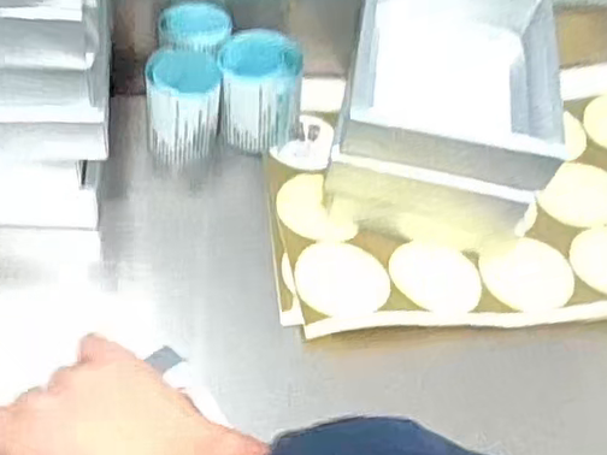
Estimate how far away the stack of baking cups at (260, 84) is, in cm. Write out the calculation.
Endpoints: (258, 29), (258, 153)
Actual size ~ 11.7 cm
Size in pixels = 153 - 29 = 124 px
Focal length ~ 740 px
Distance = focal length * actual size / size in pixels = 740 * 11.7 / 124 = 69.8 cm
